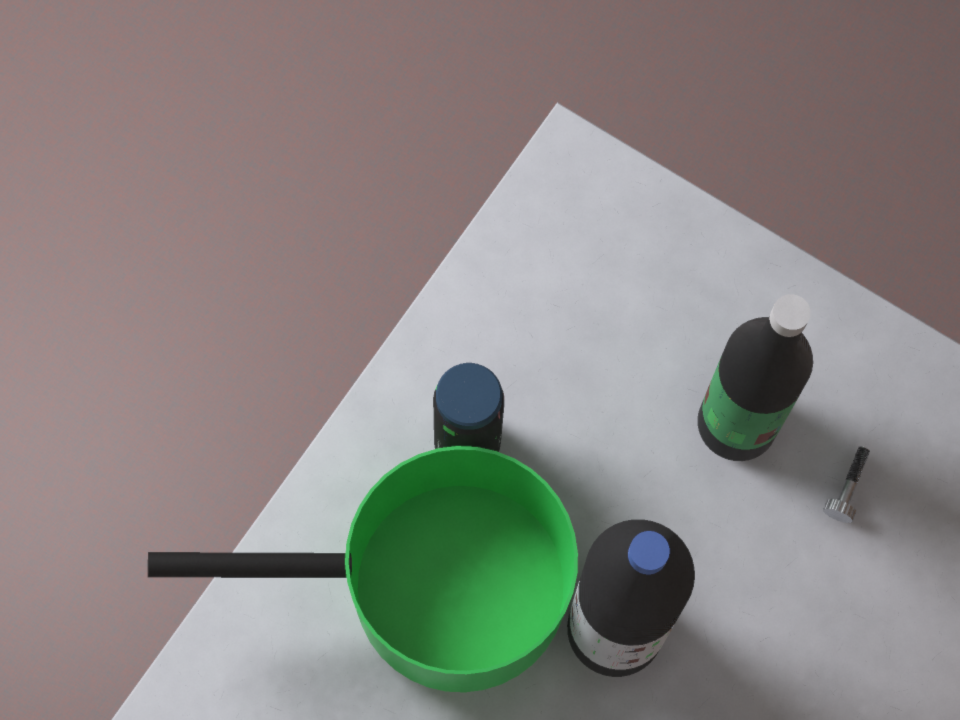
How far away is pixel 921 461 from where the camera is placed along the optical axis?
1799mm

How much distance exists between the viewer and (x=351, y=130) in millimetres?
2720

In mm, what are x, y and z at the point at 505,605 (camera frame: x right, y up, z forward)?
(23, -223, 1744)

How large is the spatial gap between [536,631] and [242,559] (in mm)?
287

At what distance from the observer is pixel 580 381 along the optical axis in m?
1.819

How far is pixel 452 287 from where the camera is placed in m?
1.848

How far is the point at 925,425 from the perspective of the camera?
1.811 m

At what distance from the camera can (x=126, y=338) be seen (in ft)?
8.575

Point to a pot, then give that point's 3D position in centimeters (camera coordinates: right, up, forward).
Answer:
(439, 567), at (-3.7, -19.0, 175.5)

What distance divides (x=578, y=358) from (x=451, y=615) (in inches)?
10.87

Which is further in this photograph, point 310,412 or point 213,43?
point 213,43

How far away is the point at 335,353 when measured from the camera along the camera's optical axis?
261.2 cm

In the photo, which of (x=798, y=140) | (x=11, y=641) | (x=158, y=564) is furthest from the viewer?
(x=798, y=140)

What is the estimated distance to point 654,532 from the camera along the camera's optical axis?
145.4 cm

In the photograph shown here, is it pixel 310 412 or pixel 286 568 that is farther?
pixel 310 412

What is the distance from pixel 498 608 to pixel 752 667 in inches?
9.28

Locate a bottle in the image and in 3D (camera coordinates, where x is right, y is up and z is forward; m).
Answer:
(757,382), at (0.233, -0.019, 1.607)

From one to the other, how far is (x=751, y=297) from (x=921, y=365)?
0.174 metres

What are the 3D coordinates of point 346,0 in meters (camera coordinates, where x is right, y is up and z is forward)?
(-0.194, 0.523, 2.787)
